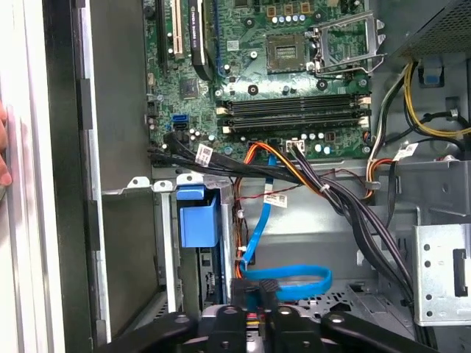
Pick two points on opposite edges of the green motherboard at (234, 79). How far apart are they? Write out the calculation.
Physical size ≈ 24.4 cm
Edge pixels: (147, 79), (368, 79)
Size in pixels = 368 - 147 = 221 px
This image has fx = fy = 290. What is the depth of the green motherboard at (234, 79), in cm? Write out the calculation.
Distance = focal length · physical size / size in pixels = 290 · 24.4 / 221 = 32.0 cm
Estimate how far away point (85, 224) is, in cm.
17.8
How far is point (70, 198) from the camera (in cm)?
17.7
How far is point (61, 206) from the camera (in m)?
0.178
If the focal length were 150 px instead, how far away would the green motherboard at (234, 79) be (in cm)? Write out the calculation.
Distance = focal length · physical size / size in pixels = 150 · 24.4 / 221 = 16.6 cm
